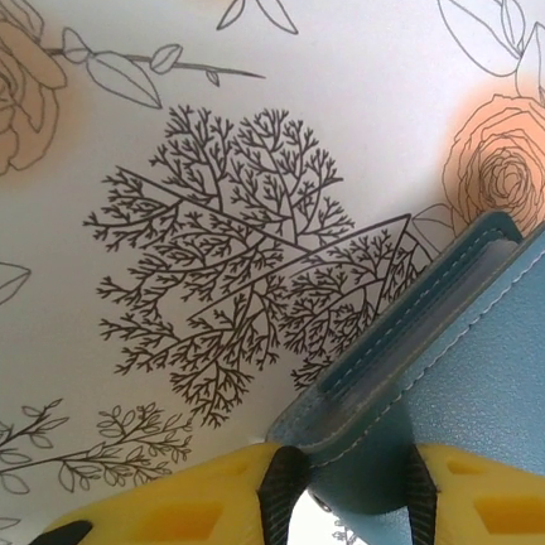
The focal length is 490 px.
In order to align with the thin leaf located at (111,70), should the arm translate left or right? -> left
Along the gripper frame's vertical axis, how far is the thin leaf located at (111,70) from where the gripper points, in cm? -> 6.9cm up
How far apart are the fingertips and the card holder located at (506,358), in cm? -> 3.7cm
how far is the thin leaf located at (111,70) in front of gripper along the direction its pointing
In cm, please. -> 1.6cm
